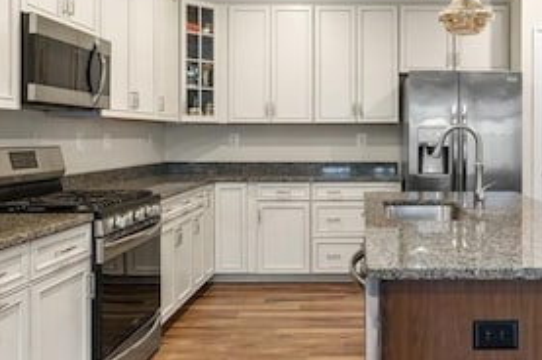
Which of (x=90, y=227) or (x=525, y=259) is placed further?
(x=90, y=227)

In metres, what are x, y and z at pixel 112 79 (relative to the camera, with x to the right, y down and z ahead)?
(-0.92, -0.62, 3.62)

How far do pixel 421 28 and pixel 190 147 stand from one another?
2350 millimetres

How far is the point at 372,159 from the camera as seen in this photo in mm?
5178

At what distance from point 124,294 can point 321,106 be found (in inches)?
98.9

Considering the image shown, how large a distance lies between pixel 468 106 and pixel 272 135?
6.15 ft

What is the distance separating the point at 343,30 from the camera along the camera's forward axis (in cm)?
480

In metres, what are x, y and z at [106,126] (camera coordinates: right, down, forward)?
(-1.12, -0.40, 4.29)

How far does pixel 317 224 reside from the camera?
477cm

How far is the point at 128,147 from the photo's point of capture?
466cm

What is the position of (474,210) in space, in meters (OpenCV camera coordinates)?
(0.94, 0.14, 2.52)

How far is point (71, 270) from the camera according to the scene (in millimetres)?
2619

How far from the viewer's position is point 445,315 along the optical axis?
1.48 m

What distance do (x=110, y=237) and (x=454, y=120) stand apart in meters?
2.64

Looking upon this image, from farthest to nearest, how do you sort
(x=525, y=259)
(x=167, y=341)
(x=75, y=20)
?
(x=167, y=341) → (x=75, y=20) → (x=525, y=259)

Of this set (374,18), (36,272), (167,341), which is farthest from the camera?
(374,18)

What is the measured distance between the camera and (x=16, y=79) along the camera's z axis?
8.80 feet

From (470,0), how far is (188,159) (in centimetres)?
322

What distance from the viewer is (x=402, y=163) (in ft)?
14.8

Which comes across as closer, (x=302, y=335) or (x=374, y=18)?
(x=302, y=335)

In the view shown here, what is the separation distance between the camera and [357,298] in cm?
440

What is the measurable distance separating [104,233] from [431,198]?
61.8 inches

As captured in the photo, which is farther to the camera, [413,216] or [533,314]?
[413,216]
